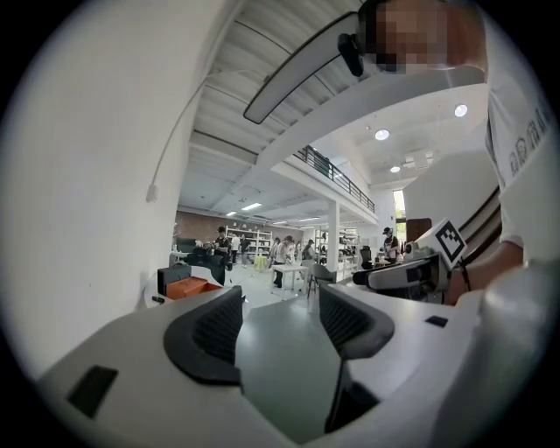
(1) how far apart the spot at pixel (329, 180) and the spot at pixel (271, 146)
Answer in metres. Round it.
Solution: 2.0 m
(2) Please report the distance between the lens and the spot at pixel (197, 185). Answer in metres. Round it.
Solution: 3.4 m
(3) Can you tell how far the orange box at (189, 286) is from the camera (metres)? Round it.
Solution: 0.7 m
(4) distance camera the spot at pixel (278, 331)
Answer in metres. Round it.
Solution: 1.5 m
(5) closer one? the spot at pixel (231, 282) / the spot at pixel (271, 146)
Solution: the spot at pixel (271, 146)
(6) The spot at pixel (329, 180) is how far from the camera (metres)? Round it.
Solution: 3.2 m
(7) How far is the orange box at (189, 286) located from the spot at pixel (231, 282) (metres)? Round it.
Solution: 3.4 m
